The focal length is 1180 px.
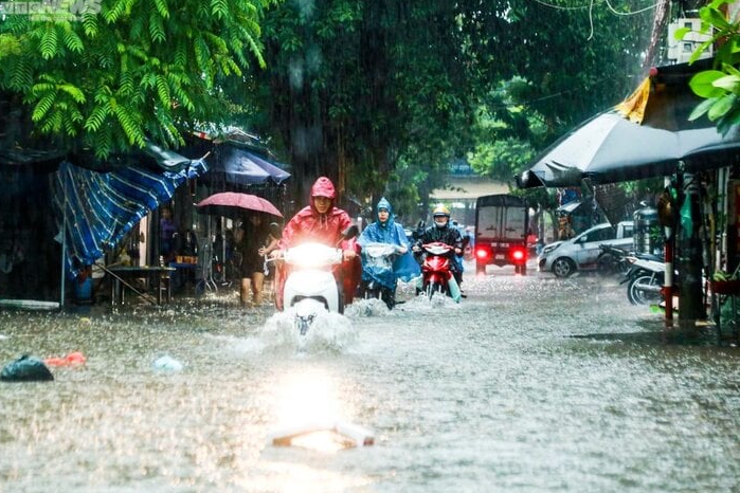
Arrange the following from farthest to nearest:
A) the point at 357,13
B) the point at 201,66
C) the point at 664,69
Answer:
the point at 357,13 → the point at 201,66 → the point at 664,69

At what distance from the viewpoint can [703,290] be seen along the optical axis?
1710 cm

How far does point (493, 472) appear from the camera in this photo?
5.59 meters

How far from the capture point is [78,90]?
48.0 feet

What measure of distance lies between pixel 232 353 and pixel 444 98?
1564cm

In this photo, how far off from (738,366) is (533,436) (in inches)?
177

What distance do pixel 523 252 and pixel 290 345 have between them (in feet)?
103

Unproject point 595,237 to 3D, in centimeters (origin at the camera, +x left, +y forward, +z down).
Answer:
(-727, 3803, -29)

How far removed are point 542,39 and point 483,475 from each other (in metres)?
24.1

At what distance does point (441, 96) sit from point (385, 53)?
168cm

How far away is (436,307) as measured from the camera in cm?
1928

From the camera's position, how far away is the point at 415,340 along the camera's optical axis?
13.0 metres

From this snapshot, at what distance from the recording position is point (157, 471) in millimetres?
5526

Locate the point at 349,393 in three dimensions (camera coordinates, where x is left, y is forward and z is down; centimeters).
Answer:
(14, 837, 104)

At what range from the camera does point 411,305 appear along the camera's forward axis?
64.2 ft

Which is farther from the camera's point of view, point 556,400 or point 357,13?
point 357,13

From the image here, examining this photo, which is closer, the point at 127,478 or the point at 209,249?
the point at 127,478

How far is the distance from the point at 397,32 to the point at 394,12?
0.55m

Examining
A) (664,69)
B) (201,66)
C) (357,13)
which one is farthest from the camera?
(357,13)

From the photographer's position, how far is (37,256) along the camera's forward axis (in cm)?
1918

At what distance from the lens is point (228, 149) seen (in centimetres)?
2617

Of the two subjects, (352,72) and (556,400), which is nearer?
(556,400)

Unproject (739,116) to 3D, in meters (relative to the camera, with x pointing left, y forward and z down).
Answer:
(-2.53, 8.08, -0.89)
